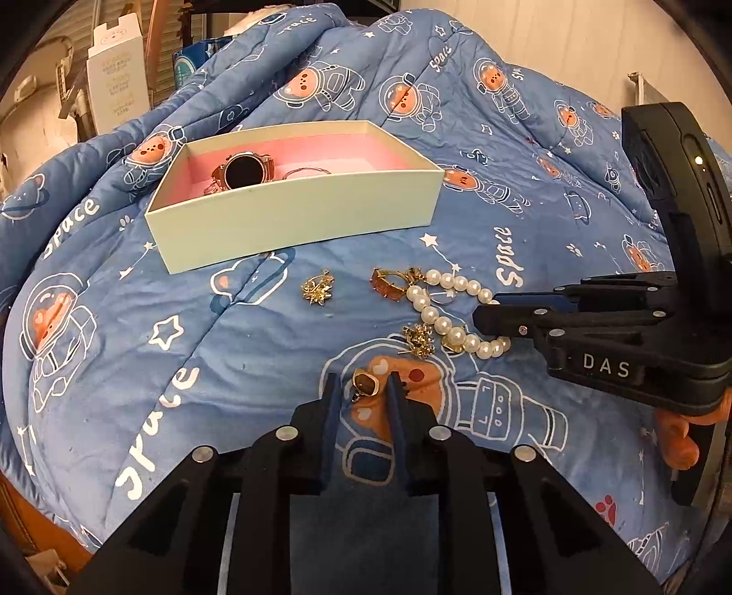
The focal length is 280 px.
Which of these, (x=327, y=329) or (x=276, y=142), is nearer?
(x=327, y=329)

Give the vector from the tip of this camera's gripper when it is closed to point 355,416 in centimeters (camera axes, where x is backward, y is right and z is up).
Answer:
(1.8, -0.4, -1.1)

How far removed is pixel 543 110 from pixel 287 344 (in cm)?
58.6

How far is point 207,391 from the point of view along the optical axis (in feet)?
0.359

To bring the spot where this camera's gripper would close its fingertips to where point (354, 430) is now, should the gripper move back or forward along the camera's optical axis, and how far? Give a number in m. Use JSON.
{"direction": "back", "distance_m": 0.023}

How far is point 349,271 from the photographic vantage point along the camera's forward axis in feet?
0.569

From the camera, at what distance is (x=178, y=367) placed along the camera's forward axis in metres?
0.114

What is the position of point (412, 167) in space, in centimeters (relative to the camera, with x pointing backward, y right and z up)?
(-21.2, 4.0, 11.8)

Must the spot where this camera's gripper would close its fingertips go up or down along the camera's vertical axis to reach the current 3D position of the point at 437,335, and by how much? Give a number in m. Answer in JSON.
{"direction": "up", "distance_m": 0.020}

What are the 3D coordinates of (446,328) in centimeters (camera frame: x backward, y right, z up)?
(-14.6, 4.4, -1.1)

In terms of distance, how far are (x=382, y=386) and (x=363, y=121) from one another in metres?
0.275

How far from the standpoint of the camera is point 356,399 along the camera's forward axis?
117 mm

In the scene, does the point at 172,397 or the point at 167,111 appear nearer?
the point at 172,397

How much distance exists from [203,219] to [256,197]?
3.4cm

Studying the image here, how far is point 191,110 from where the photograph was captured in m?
0.208

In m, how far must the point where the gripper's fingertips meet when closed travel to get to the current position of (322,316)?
0.041

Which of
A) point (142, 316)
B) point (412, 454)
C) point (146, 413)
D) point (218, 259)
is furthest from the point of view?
point (218, 259)

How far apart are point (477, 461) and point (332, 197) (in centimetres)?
15.7

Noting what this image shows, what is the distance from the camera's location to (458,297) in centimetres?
16.9

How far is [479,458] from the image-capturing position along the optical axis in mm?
63

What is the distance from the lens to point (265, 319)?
14.2 cm

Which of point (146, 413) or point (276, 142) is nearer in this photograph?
point (146, 413)

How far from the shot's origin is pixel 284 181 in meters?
0.143

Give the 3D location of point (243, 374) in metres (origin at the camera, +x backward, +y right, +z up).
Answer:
(-0.119, -0.057, -0.031)

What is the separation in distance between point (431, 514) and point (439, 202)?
0.792ft

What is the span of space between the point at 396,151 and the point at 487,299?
0.519 feet

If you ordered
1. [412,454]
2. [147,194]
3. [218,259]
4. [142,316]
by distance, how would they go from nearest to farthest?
[412,454] → [142,316] → [218,259] → [147,194]
